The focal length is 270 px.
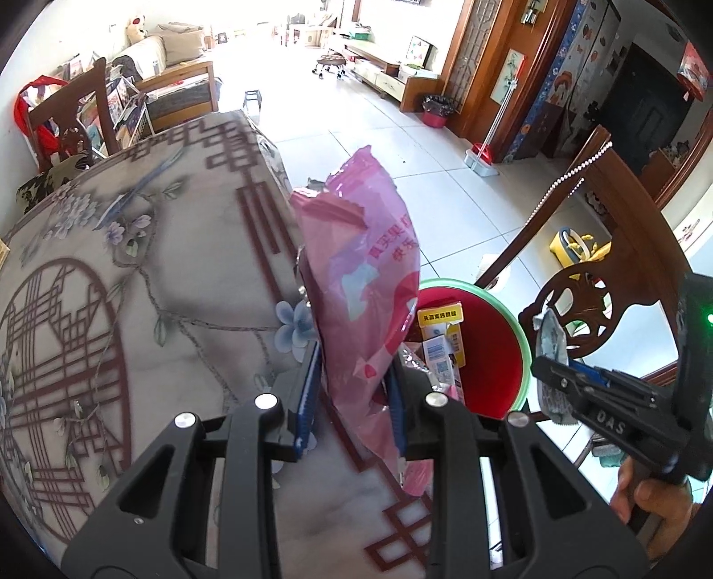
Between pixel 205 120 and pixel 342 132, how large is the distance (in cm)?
156.1

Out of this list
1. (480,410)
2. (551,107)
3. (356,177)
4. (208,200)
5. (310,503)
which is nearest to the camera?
(356,177)

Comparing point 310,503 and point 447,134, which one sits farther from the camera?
point 447,134

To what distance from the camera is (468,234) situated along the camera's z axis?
141.0 centimetres

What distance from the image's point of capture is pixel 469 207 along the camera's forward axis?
5.005ft

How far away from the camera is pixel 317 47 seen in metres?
3.21

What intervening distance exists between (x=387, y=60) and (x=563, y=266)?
7.665 ft

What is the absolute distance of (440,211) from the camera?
1.46 m

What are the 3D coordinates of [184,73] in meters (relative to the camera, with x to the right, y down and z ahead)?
(-1.140, -1.378, 1.166)

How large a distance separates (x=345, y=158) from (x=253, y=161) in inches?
53.82

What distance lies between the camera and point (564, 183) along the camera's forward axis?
0.34 metres

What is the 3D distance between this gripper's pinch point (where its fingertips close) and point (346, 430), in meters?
0.12

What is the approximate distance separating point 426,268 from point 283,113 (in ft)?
5.52

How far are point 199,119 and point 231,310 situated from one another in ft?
1.44

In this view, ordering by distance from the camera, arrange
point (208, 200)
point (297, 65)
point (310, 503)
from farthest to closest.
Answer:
1. point (297, 65)
2. point (208, 200)
3. point (310, 503)

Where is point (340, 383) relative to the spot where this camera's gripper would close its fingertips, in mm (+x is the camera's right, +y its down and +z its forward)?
(-5, 5, -30)

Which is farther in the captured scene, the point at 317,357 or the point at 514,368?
the point at 514,368

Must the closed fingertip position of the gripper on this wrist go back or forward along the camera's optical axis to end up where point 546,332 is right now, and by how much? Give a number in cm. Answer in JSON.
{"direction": "forward", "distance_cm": 3.9}

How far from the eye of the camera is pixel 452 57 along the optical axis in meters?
1.63

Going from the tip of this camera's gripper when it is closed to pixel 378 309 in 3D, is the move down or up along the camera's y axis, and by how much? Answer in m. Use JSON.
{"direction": "up", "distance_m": 0.025}

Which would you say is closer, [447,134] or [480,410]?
[480,410]

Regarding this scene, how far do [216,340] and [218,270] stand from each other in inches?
3.06

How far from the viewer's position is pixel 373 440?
0.365 ft

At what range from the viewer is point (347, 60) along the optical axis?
7.946 ft

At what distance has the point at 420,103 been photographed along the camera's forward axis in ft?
6.76

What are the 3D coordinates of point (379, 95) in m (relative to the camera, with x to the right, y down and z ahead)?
(0.248, -1.806, 2.253)

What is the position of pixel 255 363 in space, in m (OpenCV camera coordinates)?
(-0.088, 0.074, 0.225)
